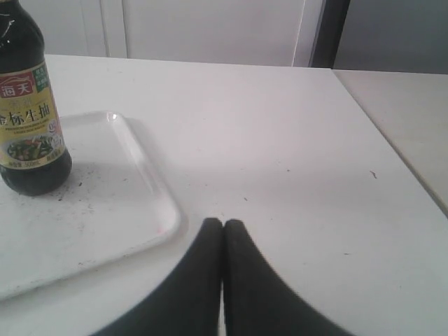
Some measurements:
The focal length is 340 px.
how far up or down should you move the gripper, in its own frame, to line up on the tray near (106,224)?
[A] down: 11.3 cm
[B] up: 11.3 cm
A
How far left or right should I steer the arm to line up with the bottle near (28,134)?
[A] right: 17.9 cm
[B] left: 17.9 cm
B
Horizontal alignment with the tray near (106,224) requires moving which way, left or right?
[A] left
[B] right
A
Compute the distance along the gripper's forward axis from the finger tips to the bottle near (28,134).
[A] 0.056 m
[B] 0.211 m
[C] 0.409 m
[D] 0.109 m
B
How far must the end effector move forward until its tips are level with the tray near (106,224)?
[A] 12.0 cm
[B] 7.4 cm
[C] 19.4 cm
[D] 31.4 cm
C
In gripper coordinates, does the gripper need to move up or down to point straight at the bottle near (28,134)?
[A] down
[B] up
A
